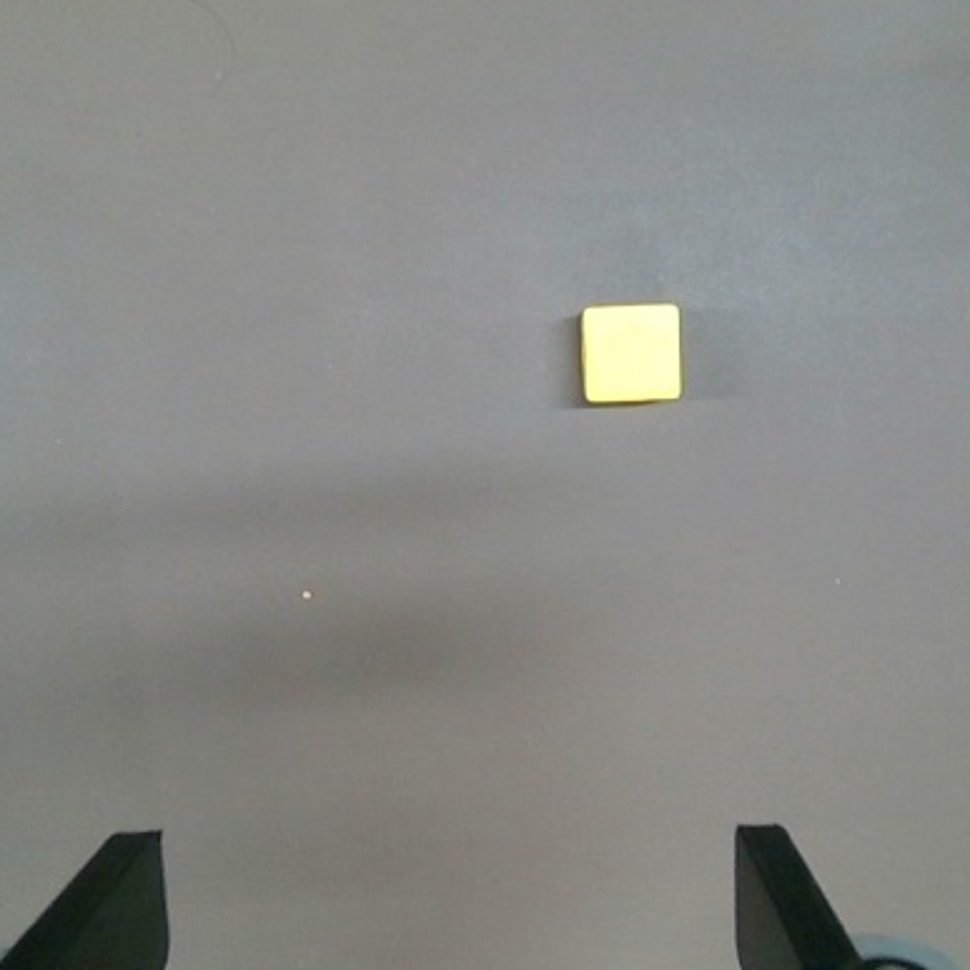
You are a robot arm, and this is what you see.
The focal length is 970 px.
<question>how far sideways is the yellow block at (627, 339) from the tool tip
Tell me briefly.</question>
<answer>2.8 in right or so.</answer>
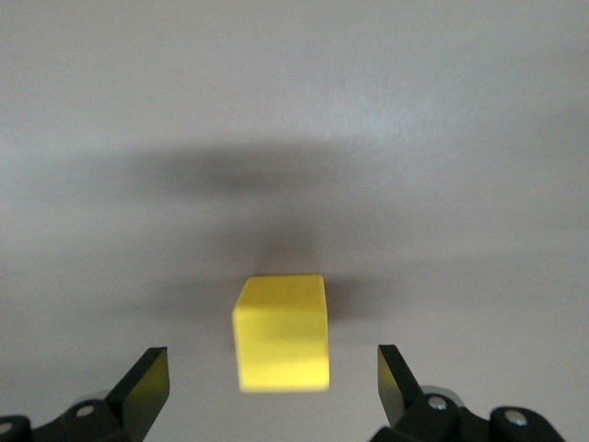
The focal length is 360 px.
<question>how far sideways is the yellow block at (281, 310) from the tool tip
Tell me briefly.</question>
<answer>0.1 in right or so.</answer>
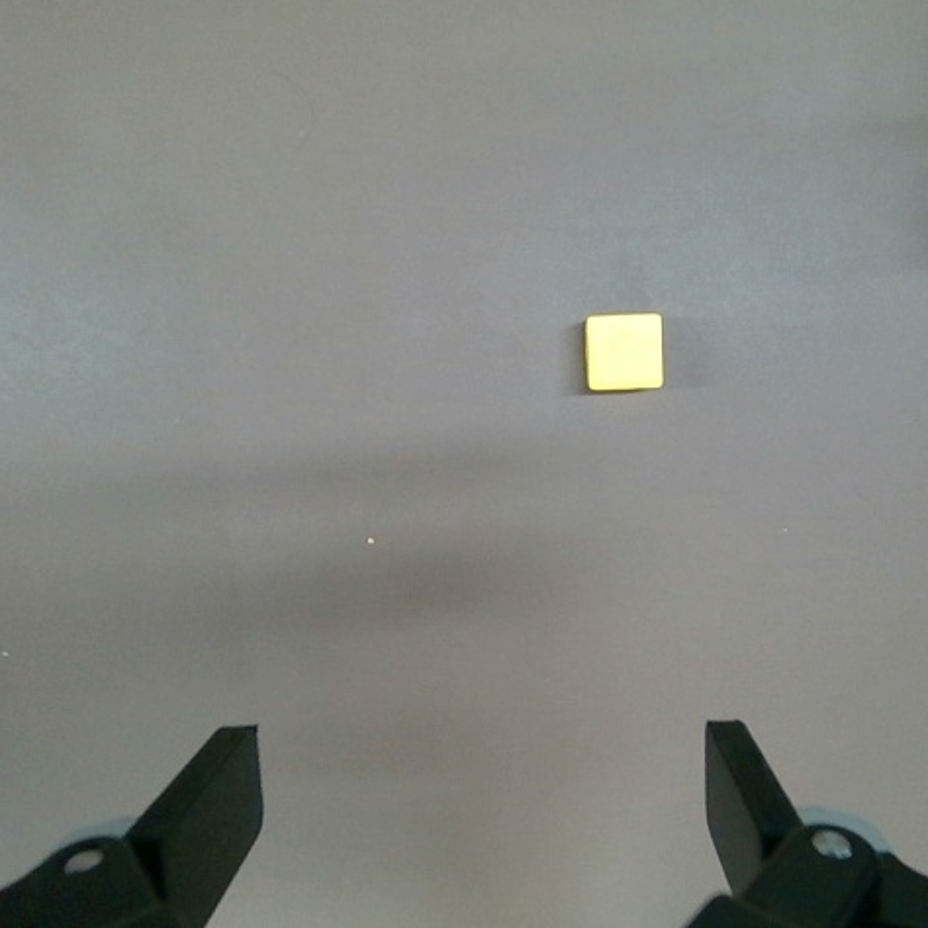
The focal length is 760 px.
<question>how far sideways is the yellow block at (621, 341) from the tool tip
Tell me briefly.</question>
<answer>2.8 in right or so.</answer>
